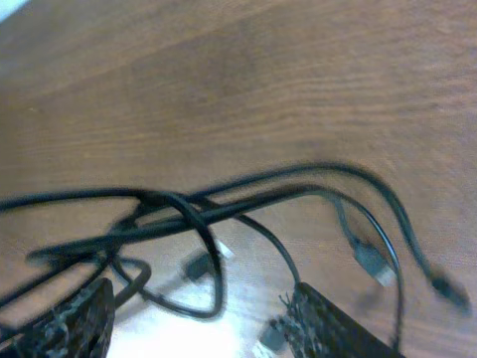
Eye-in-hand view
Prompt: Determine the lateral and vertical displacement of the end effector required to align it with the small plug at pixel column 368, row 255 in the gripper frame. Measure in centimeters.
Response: The gripper should go 12 cm right and 7 cm down.

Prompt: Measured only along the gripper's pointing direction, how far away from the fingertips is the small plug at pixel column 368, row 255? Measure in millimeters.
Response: 114 mm more.

